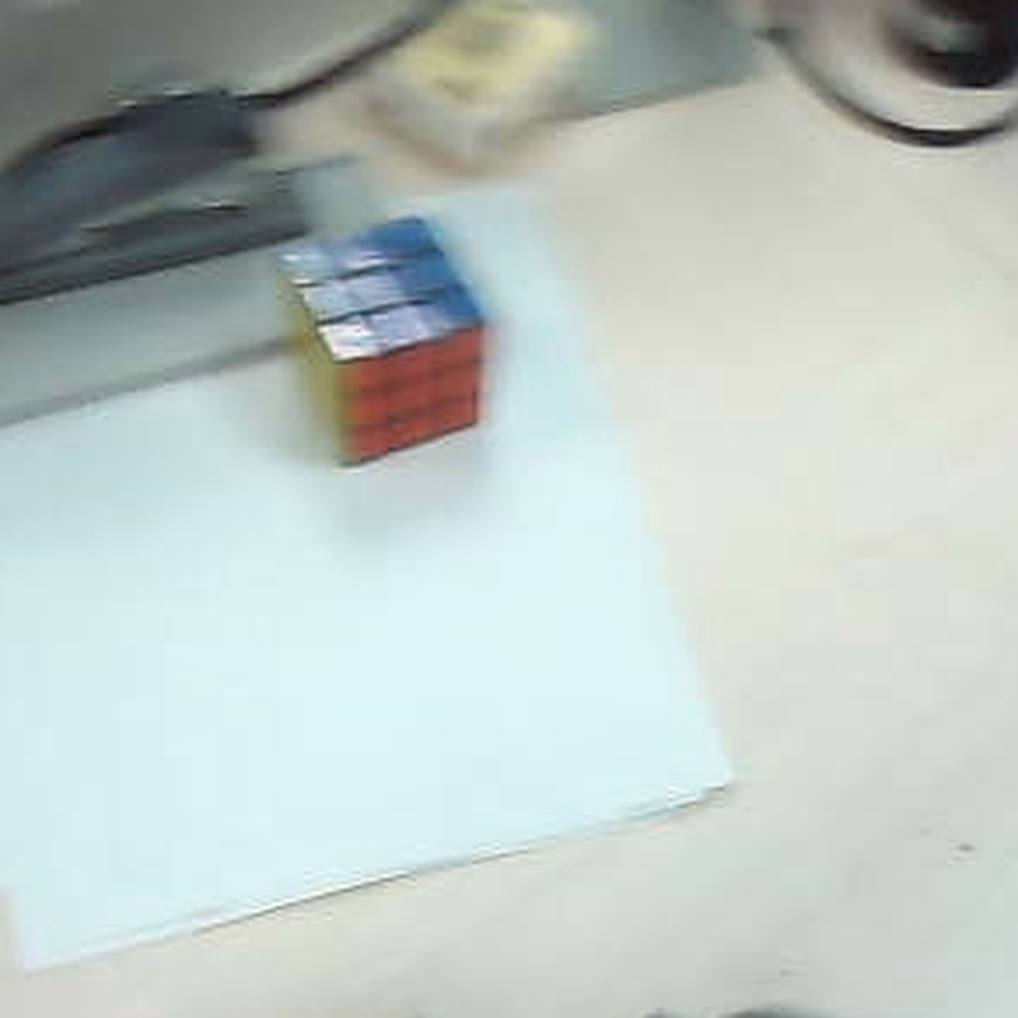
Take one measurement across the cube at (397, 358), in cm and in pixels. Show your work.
True size ≈ 7.8 cm
Opposite edges: (356, 234), (425, 440)
Apparent size = √((425 - 356)² + (440 - 234)²) = 217 px
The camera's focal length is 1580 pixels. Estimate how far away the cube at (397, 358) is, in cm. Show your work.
Depth = focal length × true size / apparent size = 1580 × 7.8 / 217 = 56.8 cm
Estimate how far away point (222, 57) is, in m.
0.667
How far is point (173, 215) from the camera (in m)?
0.630
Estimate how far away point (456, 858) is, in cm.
53.6
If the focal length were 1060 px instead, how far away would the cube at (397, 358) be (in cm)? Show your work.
Depth = focal length × true size / apparent size = 1060 × 7.8 / 217 = 38.1 cm
